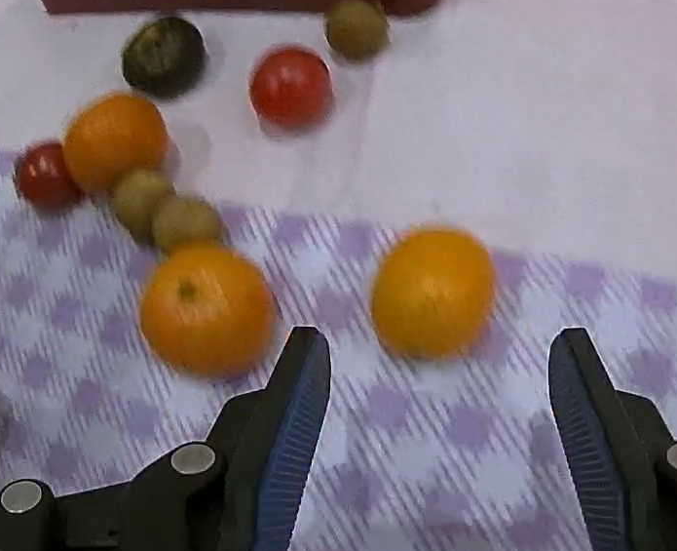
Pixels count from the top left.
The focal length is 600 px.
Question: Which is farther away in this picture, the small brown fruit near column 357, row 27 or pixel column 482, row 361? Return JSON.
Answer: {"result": "small brown fruit near column 357, row 27"}

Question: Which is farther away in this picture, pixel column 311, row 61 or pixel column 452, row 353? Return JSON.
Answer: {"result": "pixel column 311, row 61"}

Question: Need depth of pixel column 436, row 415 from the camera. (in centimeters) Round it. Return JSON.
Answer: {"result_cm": 18}

